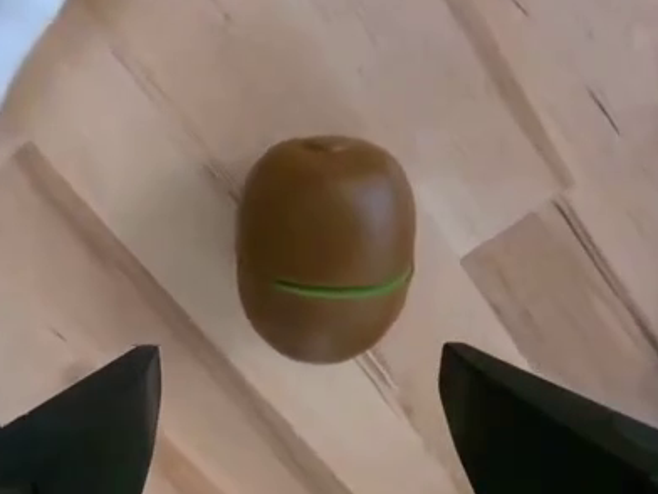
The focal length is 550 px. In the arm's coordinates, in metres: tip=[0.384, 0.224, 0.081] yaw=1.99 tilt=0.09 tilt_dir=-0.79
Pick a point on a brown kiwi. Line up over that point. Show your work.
Brown kiwi: at (329, 212)
Going straight down, the gripper lands at: (308, 299)
Offset right in the image ≈ 0.004 m
Offset up in the image ≈ 0.022 m
Image right, in the arm's axes = (cos(yaw), sin(yaw)) = (cos(1.99), sin(1.99)) = (-0.407, 0.913)
Image up, in the arm's axes = (-sin(yaw), cos(yaw)) = (-0.913, -0.407)
Move = offset right × image right + offset up × image up = 0.004 × (-0.407, 0.913) + 0.022 × (-0.913, -0.407) = (-0.022, -0.005) m
Target = tip + move = (0.384, 0.224) + (-0.022, -0.005) = (0.362, 0.219) m
Length of the move = √((-0.022)² + (-0.005)²) = 0.023 m
Already lined up (within 0.02 m)? 0.023 ≥ 0.02, so no
